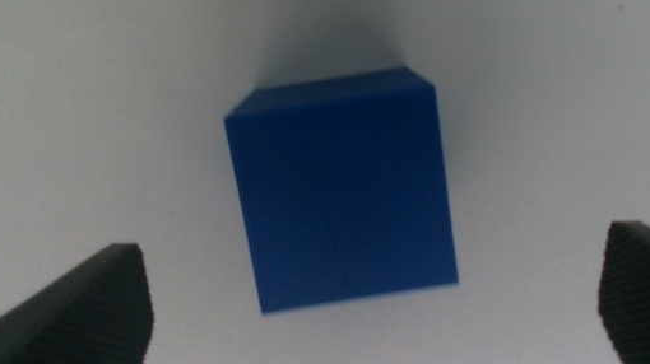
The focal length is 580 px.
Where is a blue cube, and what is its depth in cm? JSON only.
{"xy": [344, 199], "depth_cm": 13.7}
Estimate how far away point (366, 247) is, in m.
0.140
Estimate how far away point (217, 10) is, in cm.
17.4
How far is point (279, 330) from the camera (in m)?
0.201
